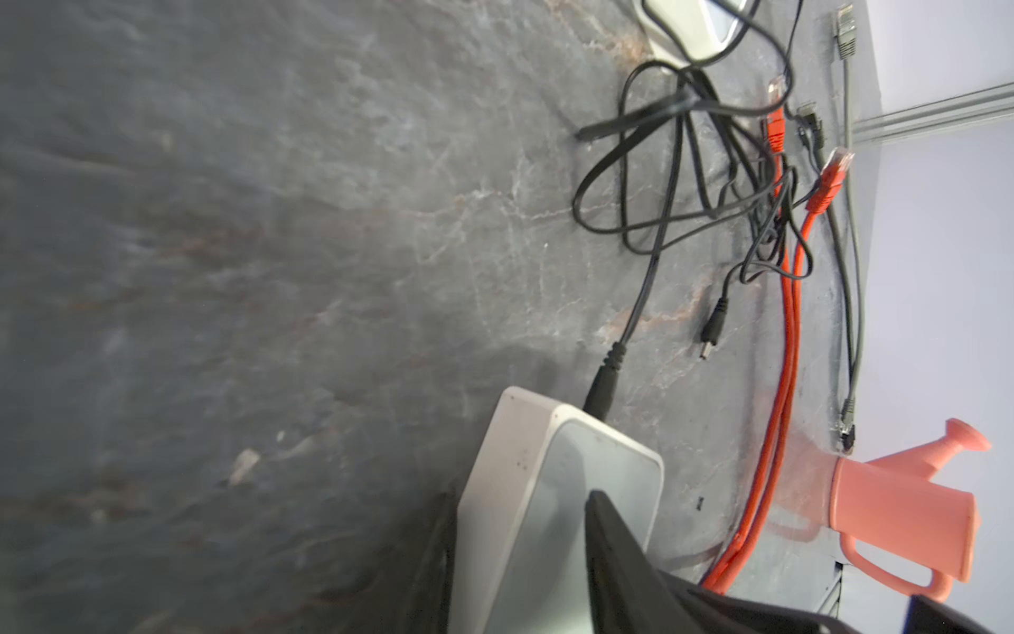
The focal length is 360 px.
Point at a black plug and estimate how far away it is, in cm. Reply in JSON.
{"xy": [713, 328], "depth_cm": 19.2}
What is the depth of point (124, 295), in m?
0.06
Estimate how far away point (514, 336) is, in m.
0.11
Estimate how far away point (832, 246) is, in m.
0.39
